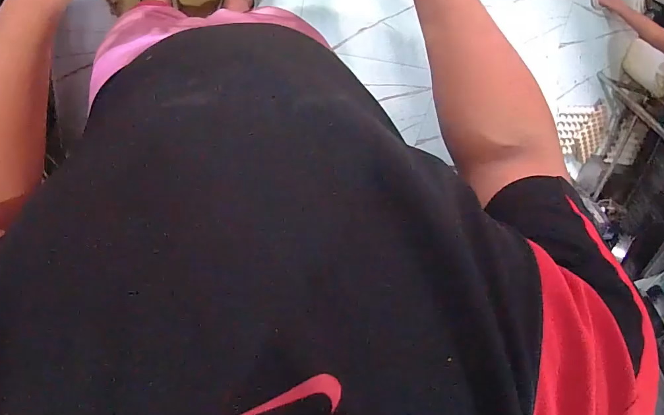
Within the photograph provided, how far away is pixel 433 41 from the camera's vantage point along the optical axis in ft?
1.345

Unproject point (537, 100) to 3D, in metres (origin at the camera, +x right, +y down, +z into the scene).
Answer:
(0.207, -0.096, 0.352)

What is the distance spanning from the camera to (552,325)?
17.8 centimetres

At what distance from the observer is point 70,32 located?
44.69 inches

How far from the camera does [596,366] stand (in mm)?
162

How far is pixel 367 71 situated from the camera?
5.149 feet

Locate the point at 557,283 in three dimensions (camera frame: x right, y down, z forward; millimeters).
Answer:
(124, 43, 193)

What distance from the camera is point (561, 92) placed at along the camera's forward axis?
6.014 feet

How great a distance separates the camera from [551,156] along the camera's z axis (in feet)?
1.105

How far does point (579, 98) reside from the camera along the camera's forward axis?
1.868 meters

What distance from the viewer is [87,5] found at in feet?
3.611
